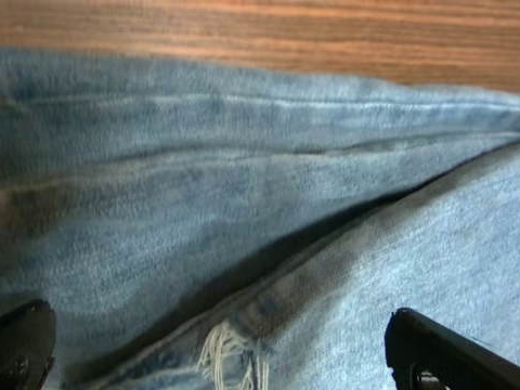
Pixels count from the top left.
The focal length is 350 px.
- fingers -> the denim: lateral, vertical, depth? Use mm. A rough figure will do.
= right by 3 / up by 12 / forward by 42
